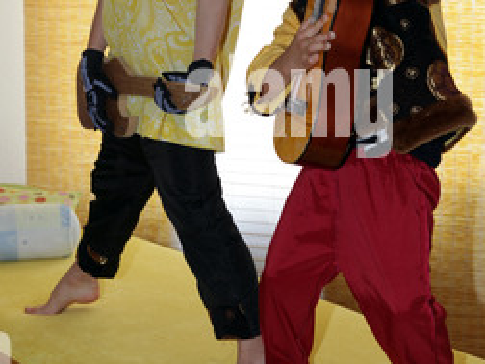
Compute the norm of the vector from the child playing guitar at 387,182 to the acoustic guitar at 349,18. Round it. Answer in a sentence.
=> The straight-line distance between the child playing guitar at 387,182 and the acoustic guitar at 349,18 is 0.3 metres.
